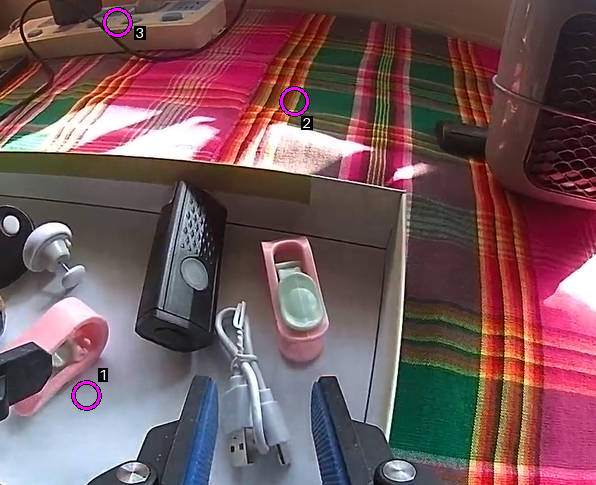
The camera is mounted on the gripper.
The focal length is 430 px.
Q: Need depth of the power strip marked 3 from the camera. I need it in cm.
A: 33.7 centimetres
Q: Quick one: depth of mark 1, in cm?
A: 14.0 centimetres
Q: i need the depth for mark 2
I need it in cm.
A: 27.8 centimetres
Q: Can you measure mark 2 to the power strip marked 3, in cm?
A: 20.6 centimetres
